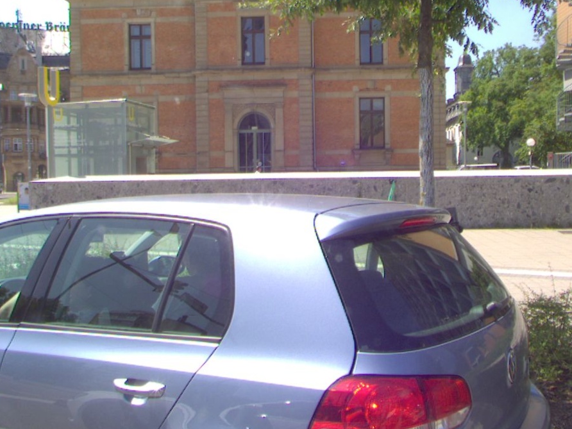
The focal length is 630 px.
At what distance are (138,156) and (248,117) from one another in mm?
13983

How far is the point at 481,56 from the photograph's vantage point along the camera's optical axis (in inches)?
210

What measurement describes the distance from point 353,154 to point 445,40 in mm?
27988

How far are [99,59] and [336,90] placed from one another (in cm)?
1282

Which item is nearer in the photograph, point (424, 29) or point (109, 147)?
point (424, 29)

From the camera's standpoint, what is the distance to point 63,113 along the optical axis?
24.9 metres

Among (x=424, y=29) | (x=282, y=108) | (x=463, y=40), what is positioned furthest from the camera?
(x=282, y=108)

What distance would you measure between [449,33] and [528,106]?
64.8 metres

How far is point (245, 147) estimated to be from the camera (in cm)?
4349

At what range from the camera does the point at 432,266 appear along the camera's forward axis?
273 cm

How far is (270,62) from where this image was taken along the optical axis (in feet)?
106

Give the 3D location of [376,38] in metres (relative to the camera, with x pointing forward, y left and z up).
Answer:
(4.82, -0.70, 1.31)

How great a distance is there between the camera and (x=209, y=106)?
32.6 m

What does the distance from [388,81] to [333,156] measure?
4744 millimetres

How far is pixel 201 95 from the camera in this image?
32599 mm

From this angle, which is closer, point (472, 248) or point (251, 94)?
point (472, 248)

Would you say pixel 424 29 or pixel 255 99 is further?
pixel 255 99

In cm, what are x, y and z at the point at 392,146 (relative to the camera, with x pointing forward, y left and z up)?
(3292, -557, 345)

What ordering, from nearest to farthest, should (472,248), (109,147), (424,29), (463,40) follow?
(472,248)
(424,29)
(463,40)
(109,147)

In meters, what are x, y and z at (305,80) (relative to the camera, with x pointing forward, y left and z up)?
(32.19, -1.02, 6.63)

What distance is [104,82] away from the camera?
33.7 meters

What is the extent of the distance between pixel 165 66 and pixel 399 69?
12.4 metres

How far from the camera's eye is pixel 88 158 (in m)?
24.8
